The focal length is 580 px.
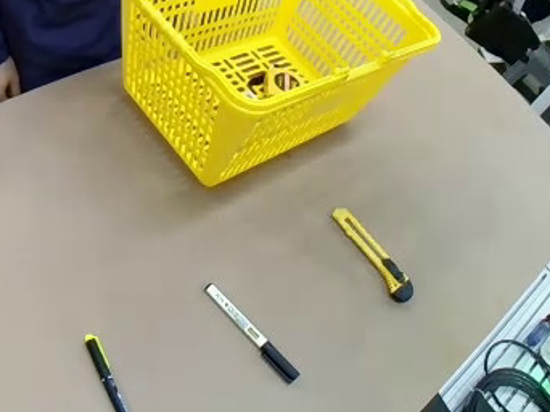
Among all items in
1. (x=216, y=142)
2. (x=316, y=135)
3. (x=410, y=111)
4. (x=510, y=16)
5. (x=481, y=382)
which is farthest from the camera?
(x=410, y=111)

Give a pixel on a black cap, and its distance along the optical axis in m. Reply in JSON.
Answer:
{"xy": [280, 362], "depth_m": 0.593}

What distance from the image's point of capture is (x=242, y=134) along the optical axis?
0.59m

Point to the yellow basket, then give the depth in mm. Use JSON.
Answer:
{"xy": [195, 139], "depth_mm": 639}

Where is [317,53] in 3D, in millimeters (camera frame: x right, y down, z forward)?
(61, -228, 853)

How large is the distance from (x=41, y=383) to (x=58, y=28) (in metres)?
0.53

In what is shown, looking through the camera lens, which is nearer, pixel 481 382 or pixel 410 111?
pixel 481 382

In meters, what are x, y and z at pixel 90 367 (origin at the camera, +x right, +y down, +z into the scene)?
(-0.180, 0.153, 0.531)

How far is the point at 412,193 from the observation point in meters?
0.82

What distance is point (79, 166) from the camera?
65.5cm

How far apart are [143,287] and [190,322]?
0.06 metres

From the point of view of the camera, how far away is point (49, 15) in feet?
2.54

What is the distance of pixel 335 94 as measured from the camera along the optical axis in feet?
2.15

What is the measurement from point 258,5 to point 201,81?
0.30 metres

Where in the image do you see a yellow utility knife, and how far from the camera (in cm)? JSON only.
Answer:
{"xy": [373, 255], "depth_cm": 71.7}

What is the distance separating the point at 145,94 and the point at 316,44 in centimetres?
29.3

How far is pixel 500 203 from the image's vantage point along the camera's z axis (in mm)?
879

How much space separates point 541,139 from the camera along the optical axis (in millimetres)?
1033

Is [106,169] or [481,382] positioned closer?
[106,169]

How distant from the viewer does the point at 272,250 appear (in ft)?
2.24
